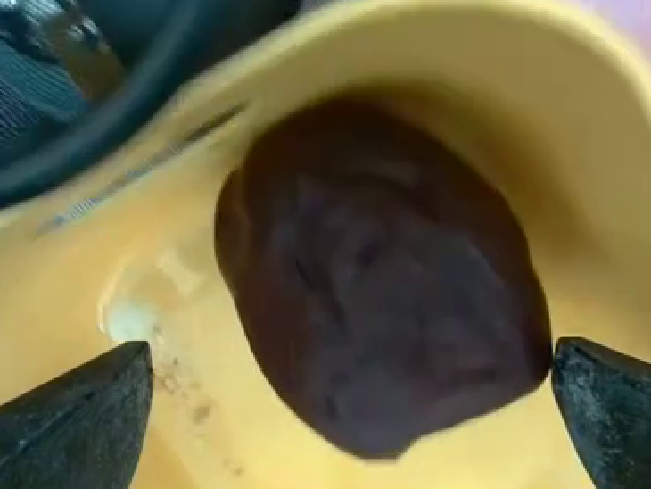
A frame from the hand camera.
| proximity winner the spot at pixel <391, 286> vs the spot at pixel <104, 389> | the spot at pixel <104, 389> |
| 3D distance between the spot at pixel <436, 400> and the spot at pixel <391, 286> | 2.3 cm |
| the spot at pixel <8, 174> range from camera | 6.6 cm |
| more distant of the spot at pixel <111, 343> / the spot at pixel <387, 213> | the spot at pixel <111, 343> |
